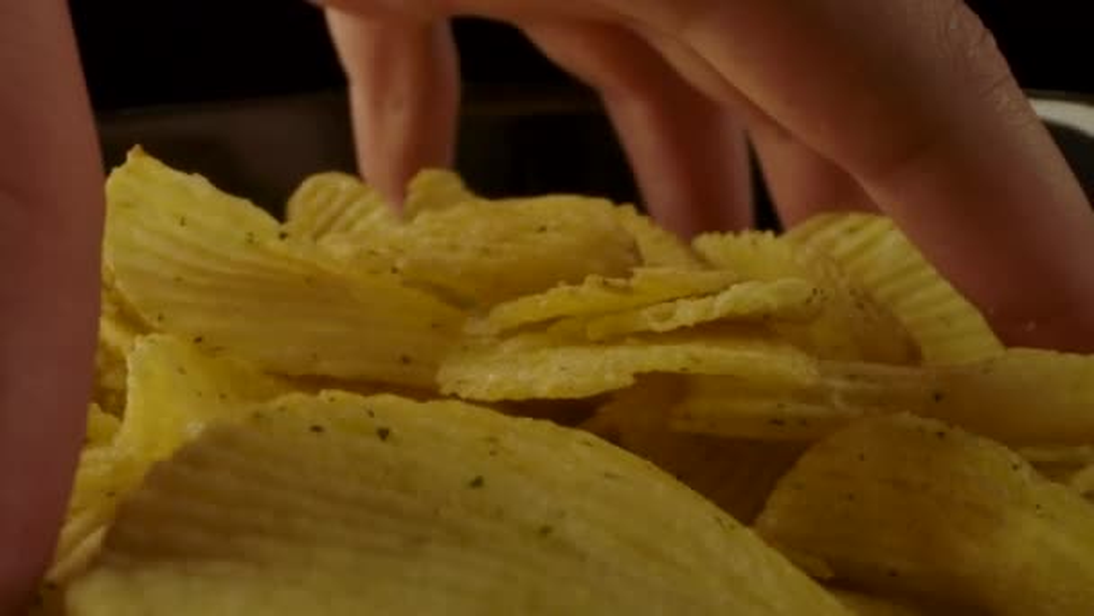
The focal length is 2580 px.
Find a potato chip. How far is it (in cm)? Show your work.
Pixel: (614, 364)
Edges: (438, 375), (801, 353)
Apparent size = sqrt((801 - 438)^2 + (375 - 353)^2) = 364 px
Physical size ≈ 4.7 cm
Distance from the camera = focal length * physical size / apparent size = 2580 * 4.7 / 364 = 33.3 cm
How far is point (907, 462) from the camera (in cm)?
32.8
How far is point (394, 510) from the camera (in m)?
0.304
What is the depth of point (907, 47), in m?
0.357
